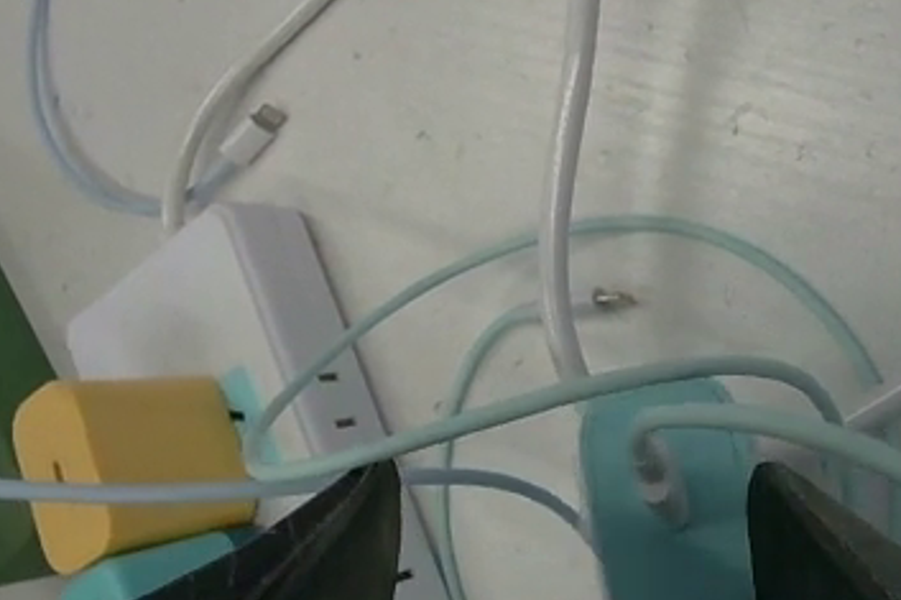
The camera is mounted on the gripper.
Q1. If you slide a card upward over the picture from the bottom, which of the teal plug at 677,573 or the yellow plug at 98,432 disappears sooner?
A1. the teal plug

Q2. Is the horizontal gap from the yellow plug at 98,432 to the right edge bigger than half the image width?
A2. yes

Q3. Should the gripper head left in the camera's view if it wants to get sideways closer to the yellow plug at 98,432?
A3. yes

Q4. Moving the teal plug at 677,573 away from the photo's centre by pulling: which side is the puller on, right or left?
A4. right

